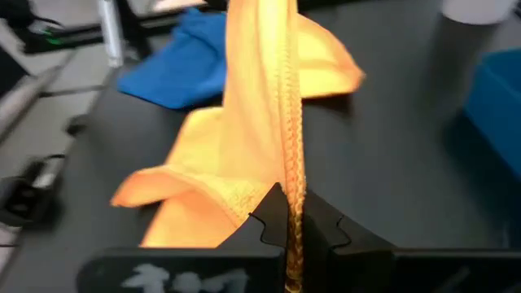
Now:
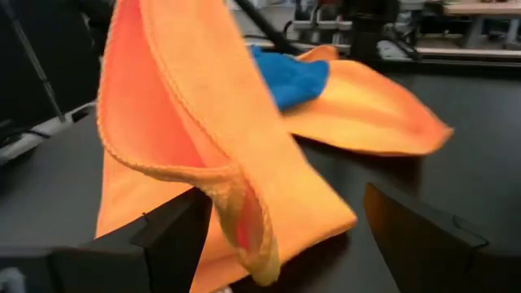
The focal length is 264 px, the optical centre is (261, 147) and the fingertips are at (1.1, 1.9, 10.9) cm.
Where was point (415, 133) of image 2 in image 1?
[343, 73]
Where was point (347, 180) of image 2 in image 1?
[311, 127]
